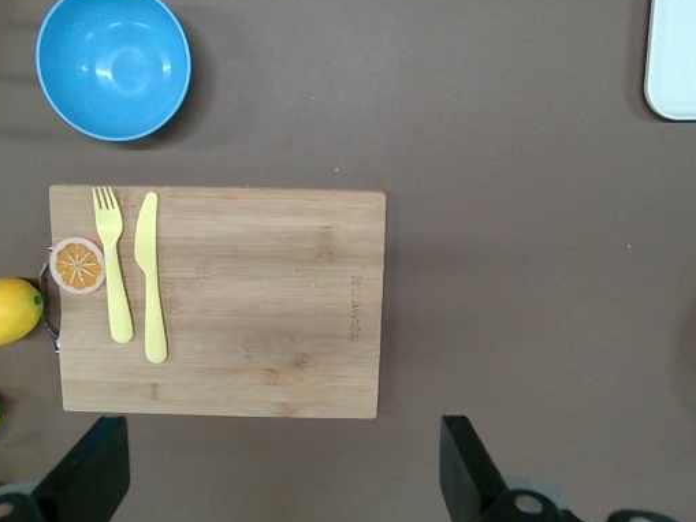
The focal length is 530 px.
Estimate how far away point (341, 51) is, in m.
0.51
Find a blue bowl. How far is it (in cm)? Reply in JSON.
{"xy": [112, 51], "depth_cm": 49.9}
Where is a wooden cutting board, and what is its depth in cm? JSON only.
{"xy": [274, 272], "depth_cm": 53.4}
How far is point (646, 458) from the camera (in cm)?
57.8
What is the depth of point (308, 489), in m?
0.59
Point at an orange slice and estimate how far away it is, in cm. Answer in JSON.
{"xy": [75, 256], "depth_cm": 52.9}
